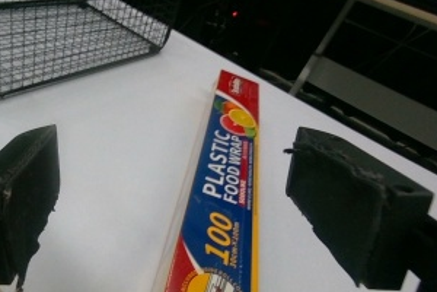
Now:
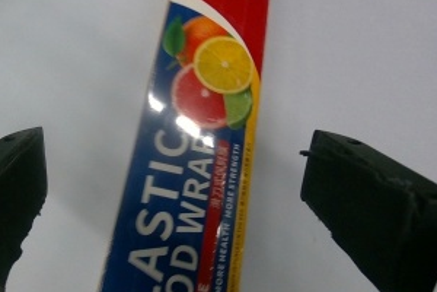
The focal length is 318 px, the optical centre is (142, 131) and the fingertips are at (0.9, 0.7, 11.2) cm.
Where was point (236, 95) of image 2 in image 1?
[248, 128]
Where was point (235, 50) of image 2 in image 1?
[246, 115]
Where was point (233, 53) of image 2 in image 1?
[245, 115]
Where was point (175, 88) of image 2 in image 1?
[221, 120]
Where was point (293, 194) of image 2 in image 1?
[279, 195]
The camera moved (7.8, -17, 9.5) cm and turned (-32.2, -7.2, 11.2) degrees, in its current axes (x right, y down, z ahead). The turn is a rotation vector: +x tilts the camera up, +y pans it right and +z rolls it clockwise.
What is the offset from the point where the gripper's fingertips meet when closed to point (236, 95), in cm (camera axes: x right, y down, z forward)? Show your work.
Same point in image 1: (248, 128)
Lens distortion: small
Without the rotation = (248, 128) rotated by (32.2, 7.2, -11.2) degrees = (300, -113)
Shift in y = -113 - 95 = -208 px
Pixels from centre = -113 - 131 = -244 px
Depth = (focal length * move down - pixels from centre * move ahead) / shift = (318 * (-17) - (-244) * 9.5) / (-208) = (-5406 - (-2318)) / (-208) = -3088 / (-208) = 14.8 cm
Right of the camera = (x - centre x) * depth / focal length = (236 - 142) * 14.8 / 318 = 4.4 cm
Down from the camera = (y - centre y) * depth / focal length = (95 - 131) * 14.8 / 318 = -1.7 cm
From the fingertips = (right, down, depth) - fingertips = (4.4, -1.7, 14.8) - (0.9, 0.7, 11.2) = (3.5, -2.4, 3.6) cm
Between the fingers? no
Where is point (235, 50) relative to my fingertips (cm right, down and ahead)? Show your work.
Same point in image 1: (246, 115)
Lens distortion: small
Without the rotation = (246, 115) rotated by (32.2, 7.2, -11.2) degrees = (298, -134)
Shift in y = -134 - 50 = -184 px
Pixels from centre = -134 - 131 = -265 px
Depth = (focal length * move down - pixels from centre * move ahead) / shift = (318 * (-17) - (-265) * 9.5) / (-184) = (-5406 - (-2517.5)) / (-184) = -2888.5 / (-184) = 15.7 cm
Right of the camera = (x - centre x) * depth / focal length = (235 - 142) * 15.7 / 318 = 4.6 cm
Down from the camera = (y - centre y) * depth / focal length = (50 - 131) * 15.7 / 318 = -4.0 cm
From the fingertips = (right, down, depth) - fingertips = (4.6, -4.0, 15.7) - (0.9, 0.7, 11.2) = (3.7, -4.7, 4.5) cm
Between the fingers? no
